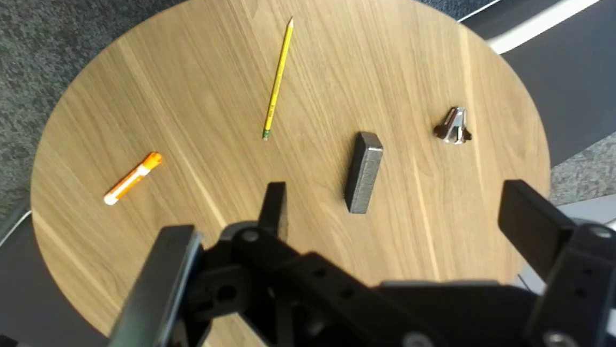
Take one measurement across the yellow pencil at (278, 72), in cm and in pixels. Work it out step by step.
Real span ~ 18.5 cm
Endpoints: (264, 140), (291, 18)
Span in the image = sqrt((291 - 264)**2 + (140 - 18)**2) = 125 px
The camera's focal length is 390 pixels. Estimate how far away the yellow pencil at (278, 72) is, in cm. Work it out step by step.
Depth = focal length * real span / span in the image = 390 * 18.5 / 125 = 57.7 cm
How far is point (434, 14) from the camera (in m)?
0.552
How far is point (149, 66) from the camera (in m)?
0.535
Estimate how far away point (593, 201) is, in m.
1.869
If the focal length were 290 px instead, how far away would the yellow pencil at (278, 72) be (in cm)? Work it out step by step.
Depth = focal length * real span / span in the image = 290 * 18.5 / 125 = 42.9 cm
